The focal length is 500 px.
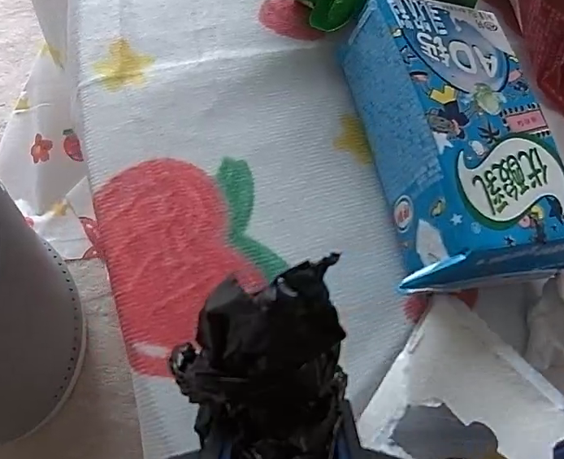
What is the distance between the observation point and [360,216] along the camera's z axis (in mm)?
187

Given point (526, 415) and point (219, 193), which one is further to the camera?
point (219, 193)

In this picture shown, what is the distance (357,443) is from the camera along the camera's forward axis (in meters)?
0.095

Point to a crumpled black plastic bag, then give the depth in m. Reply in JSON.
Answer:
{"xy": [271, 392], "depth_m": 0.095}

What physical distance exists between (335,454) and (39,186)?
1.826 ft

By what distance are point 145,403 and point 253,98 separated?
0.122 m

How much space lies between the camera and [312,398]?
0.320ft

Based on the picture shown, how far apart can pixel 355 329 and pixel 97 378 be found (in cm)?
42.3

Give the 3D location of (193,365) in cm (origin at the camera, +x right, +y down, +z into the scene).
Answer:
(-1.8, 2.8, 9.9)

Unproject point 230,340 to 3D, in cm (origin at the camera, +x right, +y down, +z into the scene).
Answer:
(-1.0, 2.1, 9.5)

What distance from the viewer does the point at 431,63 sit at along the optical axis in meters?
0.166

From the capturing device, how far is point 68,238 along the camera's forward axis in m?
0.552

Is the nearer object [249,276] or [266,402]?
[266,402]

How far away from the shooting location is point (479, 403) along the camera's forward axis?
0.137 metres

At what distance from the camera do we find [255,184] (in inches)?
7.18

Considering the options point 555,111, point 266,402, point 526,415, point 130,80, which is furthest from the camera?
point 555,111

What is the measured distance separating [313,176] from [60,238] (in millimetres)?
452

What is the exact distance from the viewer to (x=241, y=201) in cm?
17.9
